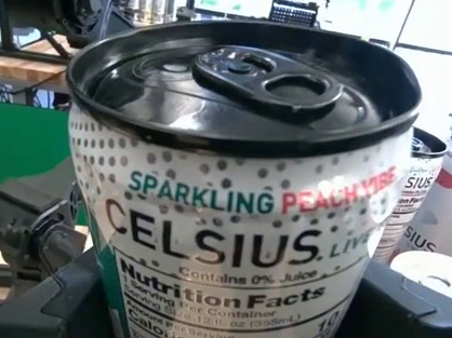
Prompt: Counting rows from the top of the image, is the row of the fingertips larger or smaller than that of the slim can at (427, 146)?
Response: larger

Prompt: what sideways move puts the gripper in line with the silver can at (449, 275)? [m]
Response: right by 0.090 m

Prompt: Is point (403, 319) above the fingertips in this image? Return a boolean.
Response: false

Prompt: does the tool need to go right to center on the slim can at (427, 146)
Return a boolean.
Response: true

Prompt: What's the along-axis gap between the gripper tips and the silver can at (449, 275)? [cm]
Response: about 2.0 cm

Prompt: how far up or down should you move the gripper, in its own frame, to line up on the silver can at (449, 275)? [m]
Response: down by 0.024 m

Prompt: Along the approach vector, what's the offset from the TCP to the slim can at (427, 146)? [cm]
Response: about 7.5 cm

